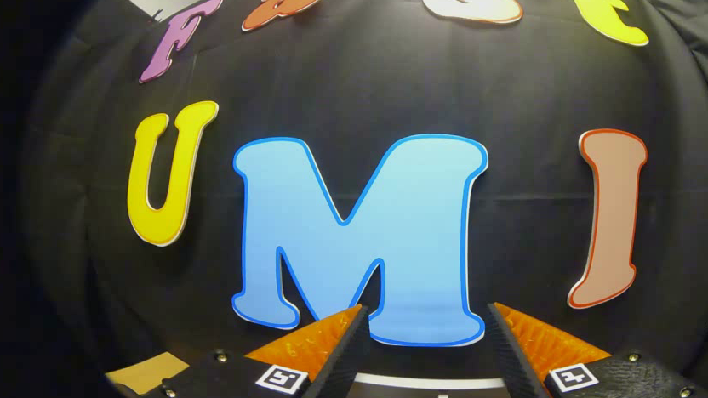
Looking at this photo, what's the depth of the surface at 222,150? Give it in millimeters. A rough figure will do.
390
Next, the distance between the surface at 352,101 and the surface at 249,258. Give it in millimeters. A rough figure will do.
281
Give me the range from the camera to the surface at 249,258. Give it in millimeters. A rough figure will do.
358
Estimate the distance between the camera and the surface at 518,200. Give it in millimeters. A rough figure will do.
272
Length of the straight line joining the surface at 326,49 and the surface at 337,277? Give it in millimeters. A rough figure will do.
373
